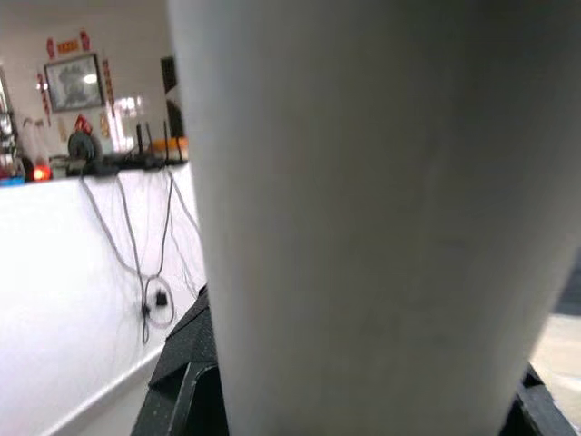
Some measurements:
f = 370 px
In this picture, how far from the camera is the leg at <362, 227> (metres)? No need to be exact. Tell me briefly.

From where the picture was taken, the leg at <362, 227> is about 0.05 metres away.

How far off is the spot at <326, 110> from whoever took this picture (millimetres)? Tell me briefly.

The camera sees the spot at <326, 110> at a depth of 42 millimetres.

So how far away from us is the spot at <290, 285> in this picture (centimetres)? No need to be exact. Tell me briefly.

The spot at <290, 285> has a depth from the camera of 5 centimetres.

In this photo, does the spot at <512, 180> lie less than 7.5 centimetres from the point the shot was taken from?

Yes.

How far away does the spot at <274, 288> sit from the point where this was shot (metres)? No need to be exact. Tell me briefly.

From the viewpoint of this photo, the spot at <274, 288> is 0.05 metres away.

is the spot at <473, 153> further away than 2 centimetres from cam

Yes.

